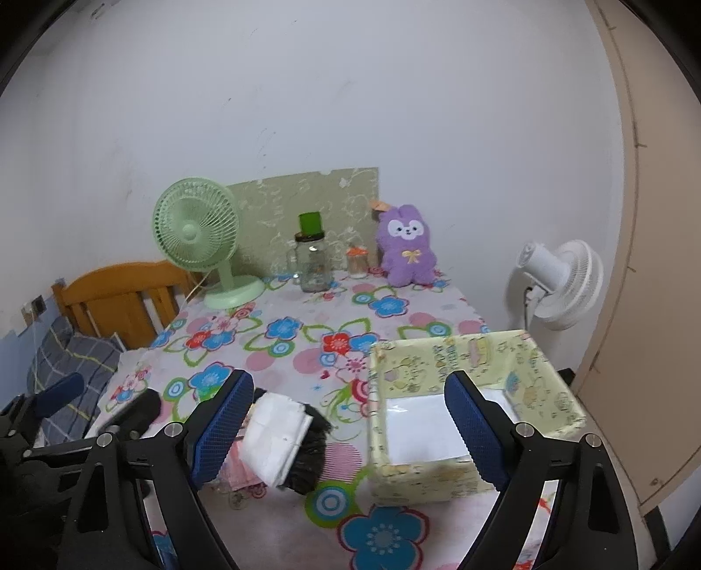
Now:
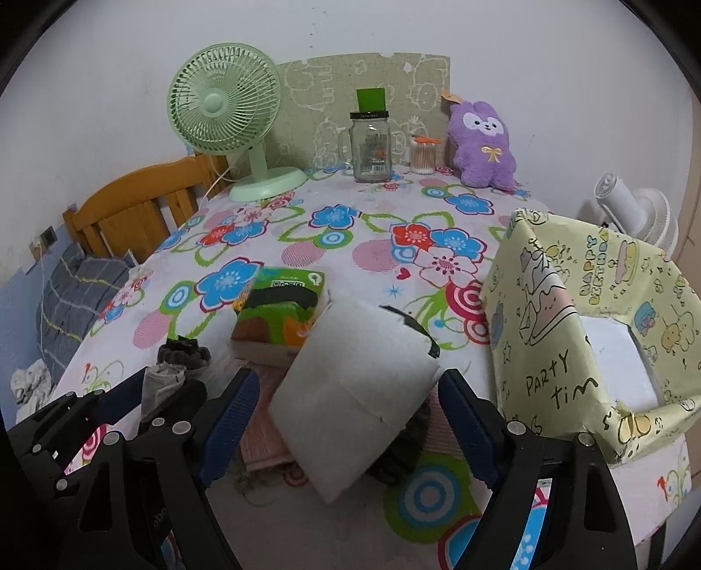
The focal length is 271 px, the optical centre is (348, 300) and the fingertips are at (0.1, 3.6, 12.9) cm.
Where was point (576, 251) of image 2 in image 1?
[426, 357]
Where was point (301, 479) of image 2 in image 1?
[261, 494]
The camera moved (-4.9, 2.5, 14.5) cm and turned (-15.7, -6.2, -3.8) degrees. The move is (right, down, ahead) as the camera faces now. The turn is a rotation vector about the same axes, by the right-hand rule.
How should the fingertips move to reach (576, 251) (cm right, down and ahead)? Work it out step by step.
Same point in image 1: (426, 357)
Lens distortion: too large to triangulate
Depth ≈ 14.9 cm
Right of the camera ≈ 17.5 cm
Down from the camera ≈ -3.8 cm
Offset = (right, down, depth) - fingertips = (17.5, -3.8, 14.9) - (0.1, 3.6, 12.9) = (17.4, -7.4, 2.0) cm
Is that point where the fingertips would close? no
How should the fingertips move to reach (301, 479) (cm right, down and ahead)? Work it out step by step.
Same point in image 1: (261, 494)
Lens distortion: too large to triangulate
Depth ≈ 13.3 cm
Right of the camera ≈ -2.8 cm
Down from the camera ≈ 10.5 cm
Offset = (right, down, depth) - fingertips = (-2.8, 10.5, 13.3) - (0.1, 3.6, 12.9) = (-2.9, 6.9, 0.4) cm
Is that point where the fingertips would close? no
